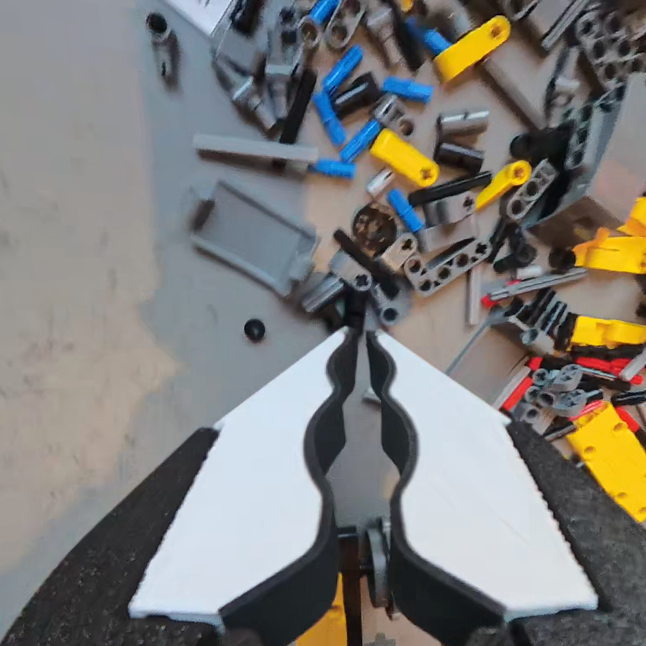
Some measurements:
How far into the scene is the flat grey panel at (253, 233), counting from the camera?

about 174mm

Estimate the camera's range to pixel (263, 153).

about 163mm

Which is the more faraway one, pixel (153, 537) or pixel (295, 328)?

pixel (295, 328)

